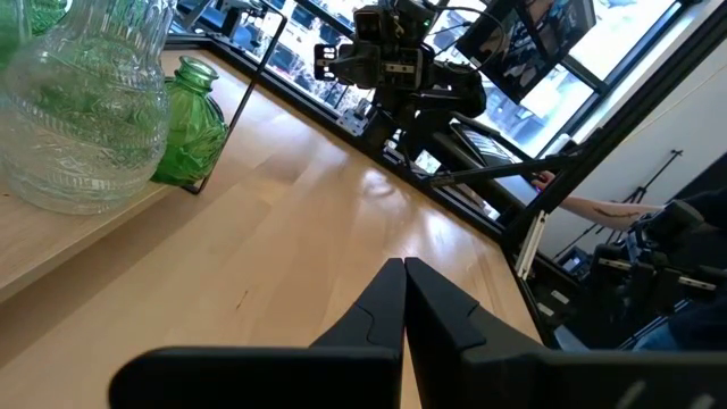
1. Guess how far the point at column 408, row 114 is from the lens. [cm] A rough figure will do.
Estimated at 70 cm.
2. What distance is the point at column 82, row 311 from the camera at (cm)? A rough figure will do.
The depth is 20 cm.
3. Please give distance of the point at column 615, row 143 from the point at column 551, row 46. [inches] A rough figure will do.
The distance is about 30 in.
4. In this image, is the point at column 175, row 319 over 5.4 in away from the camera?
Yes.
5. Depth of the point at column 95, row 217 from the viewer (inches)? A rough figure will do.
Somewhere near 8 in.
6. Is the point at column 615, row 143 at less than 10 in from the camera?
No.
